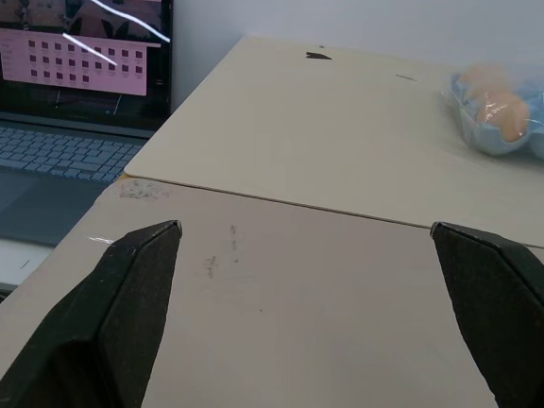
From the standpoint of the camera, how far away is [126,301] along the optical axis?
0.066m

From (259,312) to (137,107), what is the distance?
1.685ft

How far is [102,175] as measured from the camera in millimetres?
505

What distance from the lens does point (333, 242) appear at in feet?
0.730

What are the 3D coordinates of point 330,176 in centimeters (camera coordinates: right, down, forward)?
(4.4, -2.1, 28.4)

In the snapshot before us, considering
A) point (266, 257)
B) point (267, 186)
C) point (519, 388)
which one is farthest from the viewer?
point (267, 186)

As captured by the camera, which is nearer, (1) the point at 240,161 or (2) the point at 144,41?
(1) the point at 240,161

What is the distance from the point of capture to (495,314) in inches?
2.95

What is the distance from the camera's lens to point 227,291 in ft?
0.605

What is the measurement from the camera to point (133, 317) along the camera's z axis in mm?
69

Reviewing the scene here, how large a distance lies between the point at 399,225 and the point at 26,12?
638 millimetres

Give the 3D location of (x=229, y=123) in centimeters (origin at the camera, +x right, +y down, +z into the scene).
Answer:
(-3.9, -7.4, 34.4)

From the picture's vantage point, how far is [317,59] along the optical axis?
0.531 metres

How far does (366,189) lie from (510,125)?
0.149m

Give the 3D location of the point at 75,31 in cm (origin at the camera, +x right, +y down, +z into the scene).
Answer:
(-30.1, -26.4, 56.8)

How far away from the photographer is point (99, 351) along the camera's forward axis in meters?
0.058

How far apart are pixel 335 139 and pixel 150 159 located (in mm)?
160

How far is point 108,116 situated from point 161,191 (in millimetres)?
425

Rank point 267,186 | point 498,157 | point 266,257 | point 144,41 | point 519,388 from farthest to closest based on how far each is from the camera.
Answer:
1. point 144,41
2. point 498,157
3. point 267,186
4. point 266,257
5. point 519,388

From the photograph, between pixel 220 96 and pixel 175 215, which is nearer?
pixel 175 215

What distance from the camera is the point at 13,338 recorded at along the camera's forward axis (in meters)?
0.153

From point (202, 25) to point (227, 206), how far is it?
0.452 meters

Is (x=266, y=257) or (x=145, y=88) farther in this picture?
(x=145, y=88)
